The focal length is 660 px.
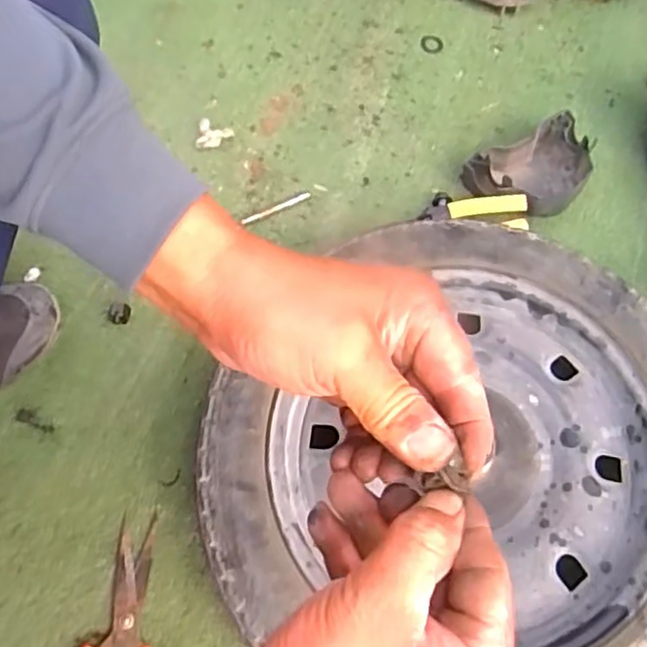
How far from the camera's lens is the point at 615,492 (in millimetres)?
538

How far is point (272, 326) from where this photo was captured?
0.859 ft

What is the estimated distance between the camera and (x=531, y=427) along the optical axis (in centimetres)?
56.6

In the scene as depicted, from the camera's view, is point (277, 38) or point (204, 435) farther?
point (277, 38)

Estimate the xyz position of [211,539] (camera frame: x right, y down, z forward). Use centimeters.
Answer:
(-8.5, 16.5, 51.0)

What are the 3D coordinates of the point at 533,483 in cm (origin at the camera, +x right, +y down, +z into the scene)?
(17.0, 13.0, 53.4)

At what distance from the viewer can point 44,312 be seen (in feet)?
2.096

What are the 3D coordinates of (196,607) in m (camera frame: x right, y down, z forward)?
(-0.108, 0.240, 0.566)

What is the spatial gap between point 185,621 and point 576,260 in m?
0.463

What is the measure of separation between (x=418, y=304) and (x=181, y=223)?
10.4 cm

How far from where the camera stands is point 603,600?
0.498m

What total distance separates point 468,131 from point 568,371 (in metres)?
0.352

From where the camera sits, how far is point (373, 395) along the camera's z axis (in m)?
0.264

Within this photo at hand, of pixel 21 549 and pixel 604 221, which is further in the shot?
pixel 604 221

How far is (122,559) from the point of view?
1.881 feet

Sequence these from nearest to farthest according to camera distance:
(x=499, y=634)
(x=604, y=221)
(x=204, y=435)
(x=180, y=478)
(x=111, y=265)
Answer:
(x=499, y=634), (x=111, y=265), (x=204, y=435), (x=180, y=478), (x=604, y=221)

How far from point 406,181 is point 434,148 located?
0.218 ft

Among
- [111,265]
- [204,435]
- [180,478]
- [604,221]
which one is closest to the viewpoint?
[111,265]

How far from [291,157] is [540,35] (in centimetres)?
38.8

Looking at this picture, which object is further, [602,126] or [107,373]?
[602,126]

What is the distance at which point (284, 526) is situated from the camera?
0.508m

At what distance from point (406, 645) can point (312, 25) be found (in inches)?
32.06

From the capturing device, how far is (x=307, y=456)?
0.555 meters
